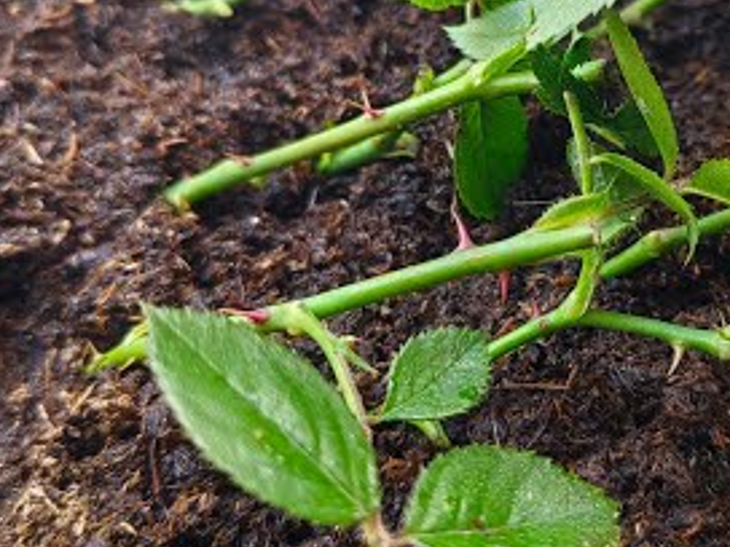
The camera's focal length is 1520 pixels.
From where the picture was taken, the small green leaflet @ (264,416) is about 7.4 inches away.
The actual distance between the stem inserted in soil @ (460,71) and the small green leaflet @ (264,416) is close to 4.3 inches.
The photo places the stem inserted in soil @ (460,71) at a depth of 11.1 inches.
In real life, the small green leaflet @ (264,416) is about 1.5 inches long.
